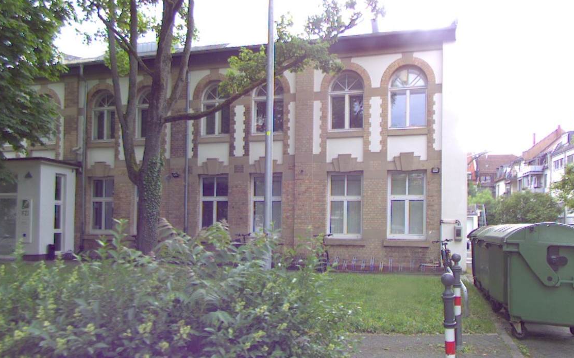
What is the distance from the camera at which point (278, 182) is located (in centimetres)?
1877

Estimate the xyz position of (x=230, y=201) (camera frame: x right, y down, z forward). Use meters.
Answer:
(-2.14, 0.84, 18.89)

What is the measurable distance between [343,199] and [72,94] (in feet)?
39.4

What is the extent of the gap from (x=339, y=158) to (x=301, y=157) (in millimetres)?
1355

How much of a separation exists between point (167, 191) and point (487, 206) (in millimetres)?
69851

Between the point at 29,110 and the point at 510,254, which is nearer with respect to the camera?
the point at 510,254

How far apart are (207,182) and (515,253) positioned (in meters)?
17.4

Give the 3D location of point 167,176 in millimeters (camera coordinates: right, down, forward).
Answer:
(-4648, -74, 19523)

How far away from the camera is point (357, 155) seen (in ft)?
58.6

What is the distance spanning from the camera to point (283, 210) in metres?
18.3

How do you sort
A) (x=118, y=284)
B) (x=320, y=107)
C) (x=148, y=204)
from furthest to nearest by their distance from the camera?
(x=320, y=107) > (x=148, y=204) > (x=118, y=284)

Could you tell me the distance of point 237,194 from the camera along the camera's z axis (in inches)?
741

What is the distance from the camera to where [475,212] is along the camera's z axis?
7959cm

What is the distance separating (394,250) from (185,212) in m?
7.88

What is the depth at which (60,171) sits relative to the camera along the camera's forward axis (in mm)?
20216

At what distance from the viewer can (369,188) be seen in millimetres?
17592

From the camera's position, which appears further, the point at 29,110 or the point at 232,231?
the point at 232,231

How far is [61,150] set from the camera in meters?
20.9

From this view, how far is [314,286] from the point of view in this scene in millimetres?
9428

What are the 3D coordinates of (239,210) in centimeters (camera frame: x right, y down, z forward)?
(-178, 113, 1880)

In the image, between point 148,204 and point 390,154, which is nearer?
point 148,204

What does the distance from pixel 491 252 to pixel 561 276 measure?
7.14 ft

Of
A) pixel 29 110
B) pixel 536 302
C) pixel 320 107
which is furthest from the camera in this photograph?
pixel 320 107
